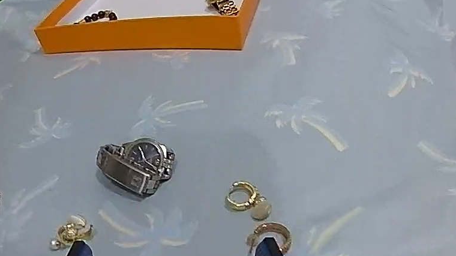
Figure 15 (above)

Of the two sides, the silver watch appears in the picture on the left.
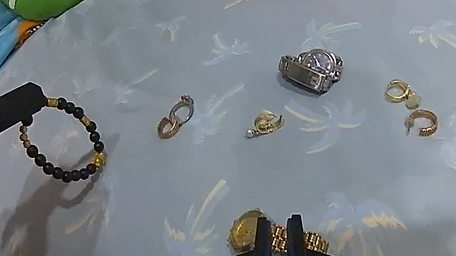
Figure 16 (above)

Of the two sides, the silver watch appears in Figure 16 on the right.
